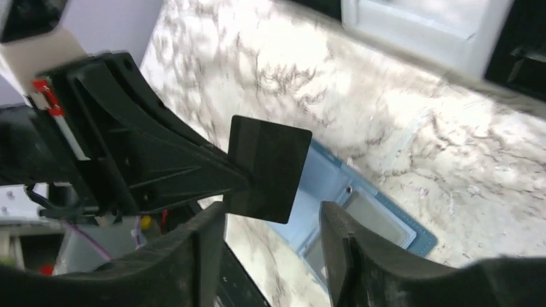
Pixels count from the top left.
the black credit card at (268, 168) lateral offset from jaws	left: 0.6 cm
forward gripper travel left to the black credit card at (268, 168)	5.6 cm
